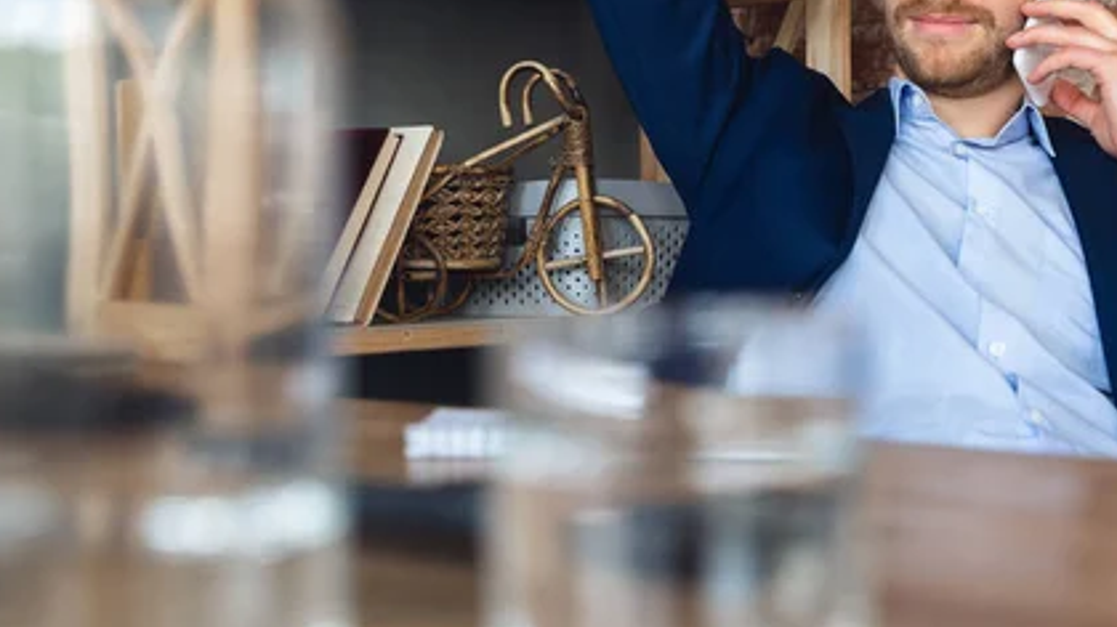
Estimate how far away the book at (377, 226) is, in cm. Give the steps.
Endpoints: (417, 125), (338, 325)
True size ≈ 23.5 cm
Size in the image = √((417 − 338)² + (325 − 125)²) = 215 px
Focal length ≈ 1620 px
Distance = focal length × true size / size in the image = 1620 × 23.5 / 215 = 177.1 cm
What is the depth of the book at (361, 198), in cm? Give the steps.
Endpoints: (359, 129), (331, 315)
True size ≈ 21.0 cm
Size in the image = √((359 − 331)² + (315 − 129)²) = 188 px
Distance = focal length × true size / size in the image = 1620 × 21.0 / 188 = 181.0 cm
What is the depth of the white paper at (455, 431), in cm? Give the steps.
Endpoints: (403, 434), (504, 433)
True size ≈ 4.5 cm
Size in the image = √((504 − 403)² + (434 − 433)²) = 101 px
Distance = focal length × true size / size in the image = 1620 × 4.5 / 101 = 72.2 cm
